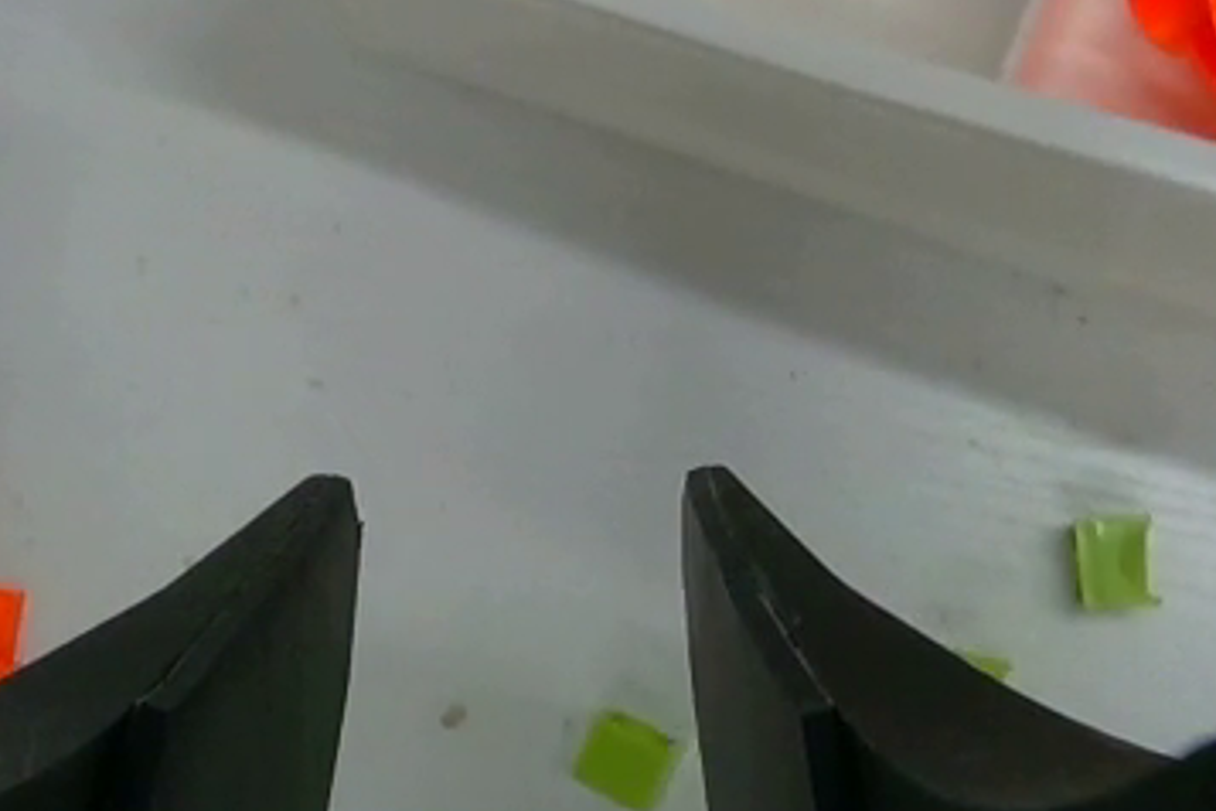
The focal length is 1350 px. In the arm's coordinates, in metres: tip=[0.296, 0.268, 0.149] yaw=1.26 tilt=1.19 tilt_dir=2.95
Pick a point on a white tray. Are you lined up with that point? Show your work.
White tray: at (904, 131)
Going straight down, the gripper lands at: (725, 604)
Gap right in the image ≈ 0.044 m
Gap up in the image ≈ 0.059 m
Image right, in the arm's axes = (cos(yaw), sin(yaw)) = (cos(1.26), sin(1.26)) = (0.306, 0.952)
Image up, in the arm's axes = (-sin(yaw), cos(yaw)) = (-0.952, 0.306)
Move = gap right * image right + gap up * image up = 0.044 * (0.306, 0.952) + 0.059 * (-0.952, 0.306) = (-0.043, 0.060) m
Goal = tip + move = (0.296, 0.268) + (-0.043, 0.060) = (0.253, 0.328) m
Distance to move = sqrt((-0.043)^2 + 0.060^2) = 0.074 m
Lined up (within 0.02 m)? 0.074 >= 0.02, so no
